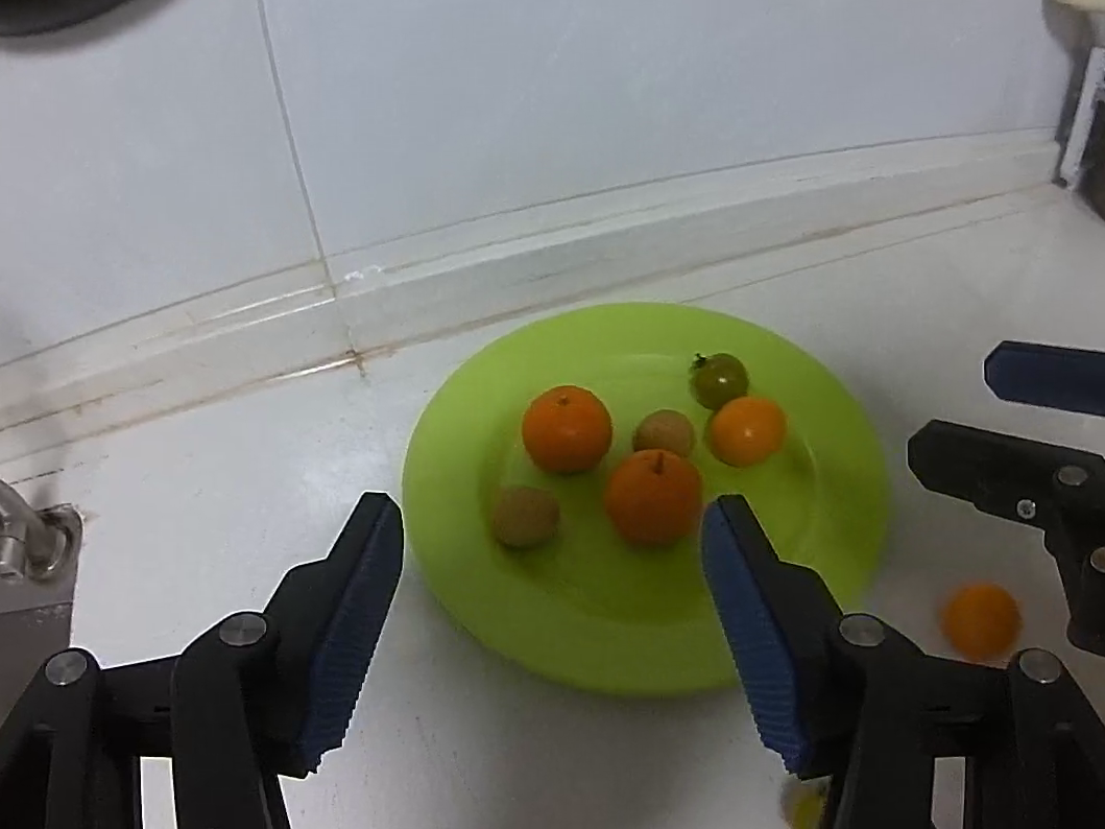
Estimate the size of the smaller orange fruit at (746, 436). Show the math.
Real span ≈ 3.2 cm
Edge pixels: (746, 397), (746, 467)
Span in the image = 467 - 397 = 70 px
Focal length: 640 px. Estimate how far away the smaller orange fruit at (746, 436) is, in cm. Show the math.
Depth = focal length · real span / span in the image = 640 · 3.2 / 70 = 29.3 cm
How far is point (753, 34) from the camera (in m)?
0.35
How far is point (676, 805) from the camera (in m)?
0.18
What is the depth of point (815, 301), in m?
0.39
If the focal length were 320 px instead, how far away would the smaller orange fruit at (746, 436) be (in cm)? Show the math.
Depth = focal length · real span / span in the image = 320 · 3.2 / 70 = 14.6 cm
